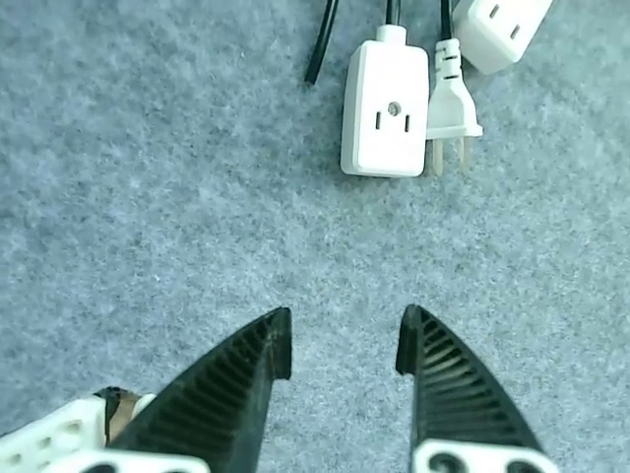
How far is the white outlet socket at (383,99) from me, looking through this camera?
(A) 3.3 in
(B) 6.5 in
B
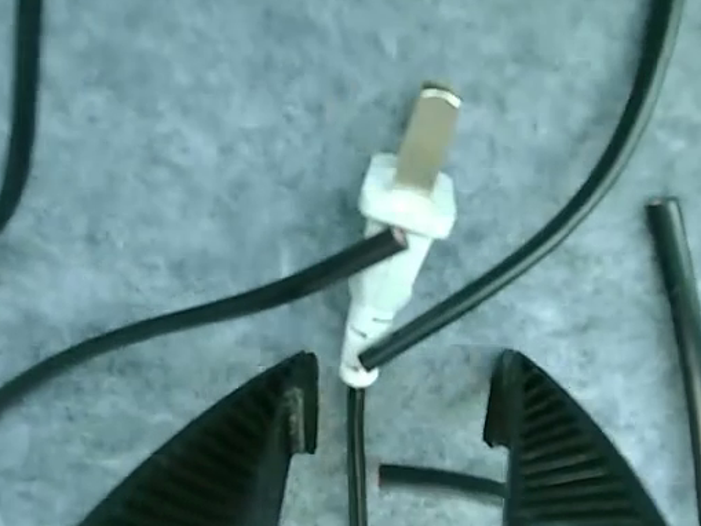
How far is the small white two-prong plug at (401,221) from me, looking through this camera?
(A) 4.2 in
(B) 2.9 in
A
